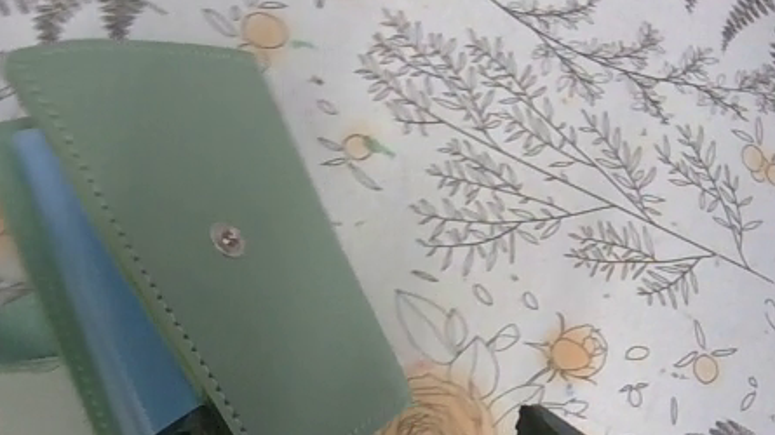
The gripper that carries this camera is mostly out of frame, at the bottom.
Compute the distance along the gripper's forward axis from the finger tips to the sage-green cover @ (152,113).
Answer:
That'd be 5.7 centimeters.
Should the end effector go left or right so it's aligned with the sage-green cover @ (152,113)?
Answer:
It's left for the sage-green cover @ (152,113).
